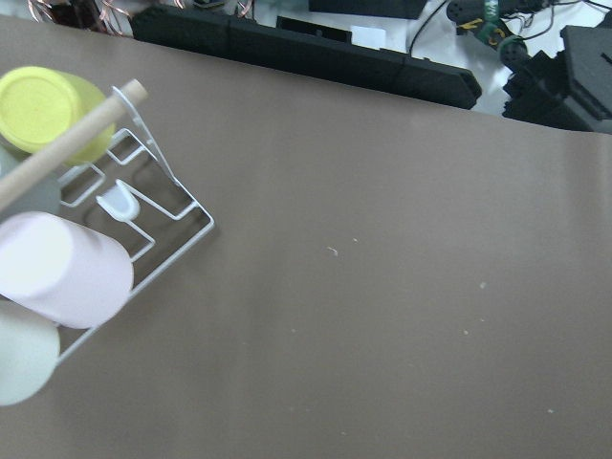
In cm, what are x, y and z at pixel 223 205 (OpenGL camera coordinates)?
(-8.4, 2.7, -45.1)

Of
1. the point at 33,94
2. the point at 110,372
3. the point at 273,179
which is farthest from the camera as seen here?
the point at 273,179

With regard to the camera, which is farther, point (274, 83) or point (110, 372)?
point (274, 83)

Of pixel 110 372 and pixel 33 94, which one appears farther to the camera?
pixel 110 372

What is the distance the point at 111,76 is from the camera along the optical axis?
47.4 centimetres

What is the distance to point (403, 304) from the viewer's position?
0.441 metres

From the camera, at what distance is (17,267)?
0.256 metres

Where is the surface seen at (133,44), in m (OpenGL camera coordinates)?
(-0.189, 0.205, -0.485)

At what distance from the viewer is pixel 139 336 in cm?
41.6

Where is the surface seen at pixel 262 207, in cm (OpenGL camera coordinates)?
(-4.5, 2.6, -45.3)

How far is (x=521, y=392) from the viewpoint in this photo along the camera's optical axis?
43.0 cm

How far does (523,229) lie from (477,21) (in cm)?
34.0

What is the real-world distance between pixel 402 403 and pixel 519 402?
0.116 meters

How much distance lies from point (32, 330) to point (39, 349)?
0.042 feet

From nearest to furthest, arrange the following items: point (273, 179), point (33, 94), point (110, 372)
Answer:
1. point (33, 94)
2. point (110, 372)
3. point (273, 179)

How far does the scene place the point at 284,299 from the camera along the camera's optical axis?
0.434 metres

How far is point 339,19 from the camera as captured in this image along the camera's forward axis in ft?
2.017

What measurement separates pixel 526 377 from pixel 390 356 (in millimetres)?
136

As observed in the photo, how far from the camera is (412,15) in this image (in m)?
0.623

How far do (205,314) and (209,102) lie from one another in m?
0.223

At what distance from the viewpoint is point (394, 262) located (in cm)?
45.1

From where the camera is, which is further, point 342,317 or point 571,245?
point 571,245

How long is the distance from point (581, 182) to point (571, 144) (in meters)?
0.044
